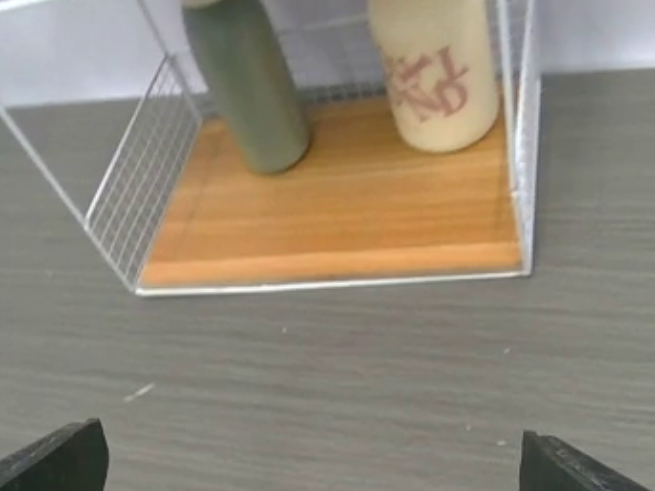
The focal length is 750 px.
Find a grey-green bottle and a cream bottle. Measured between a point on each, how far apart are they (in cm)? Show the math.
Grey-green bottle: pixel (247, 96), depth ≈ 53.9 cm
Cream bottle: pixel (434, 65), depth ≈ 48.8 cm
Difference in the image plane ≈ 12.7 cm
Depth difference = 53.9 - 48.8 = 5.1 cm
Straight-line distance = √(difference in the image plane² + depth difference²) = √(12.7² + 5.1²) = 13.7 cm
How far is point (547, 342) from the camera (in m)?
0.453
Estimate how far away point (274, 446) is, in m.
0.470
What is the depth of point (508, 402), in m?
0.439
